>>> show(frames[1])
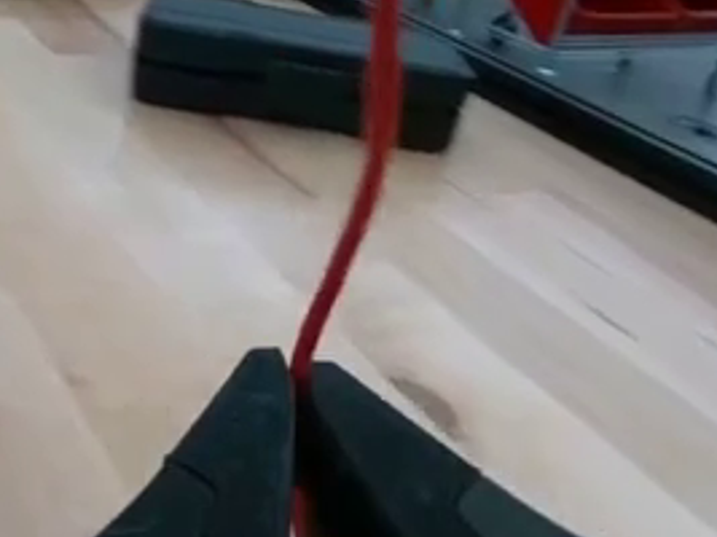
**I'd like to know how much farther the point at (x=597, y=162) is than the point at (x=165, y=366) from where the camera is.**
227 millimetres

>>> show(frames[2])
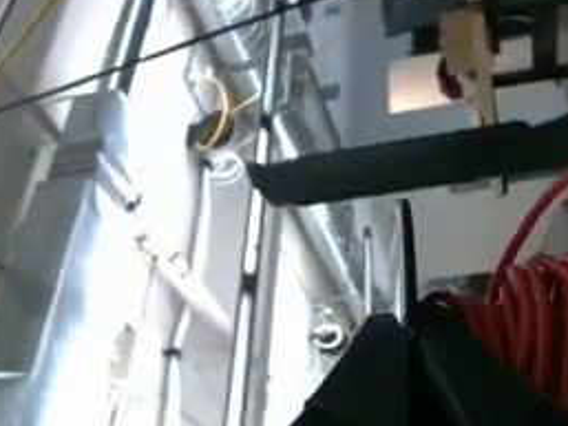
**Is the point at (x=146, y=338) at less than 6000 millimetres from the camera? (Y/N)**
Y

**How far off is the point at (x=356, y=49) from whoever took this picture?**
4998 millimetres

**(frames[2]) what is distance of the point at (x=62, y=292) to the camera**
3038 millimetres

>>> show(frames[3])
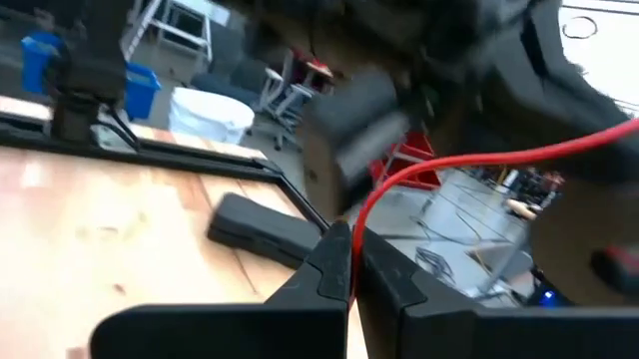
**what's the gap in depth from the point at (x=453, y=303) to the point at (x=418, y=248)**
2724 millimetres

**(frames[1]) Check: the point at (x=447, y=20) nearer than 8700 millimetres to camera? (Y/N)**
Y

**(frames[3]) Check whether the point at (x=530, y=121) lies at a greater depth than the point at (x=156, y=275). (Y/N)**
N

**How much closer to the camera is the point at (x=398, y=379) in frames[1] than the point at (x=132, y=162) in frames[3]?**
258 millimetres

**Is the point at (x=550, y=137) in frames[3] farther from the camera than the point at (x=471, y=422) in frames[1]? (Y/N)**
N

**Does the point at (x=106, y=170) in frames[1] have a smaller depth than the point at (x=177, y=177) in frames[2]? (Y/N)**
Y

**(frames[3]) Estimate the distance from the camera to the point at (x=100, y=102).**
462 millimetres

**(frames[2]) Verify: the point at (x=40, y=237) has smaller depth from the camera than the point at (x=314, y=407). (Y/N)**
N

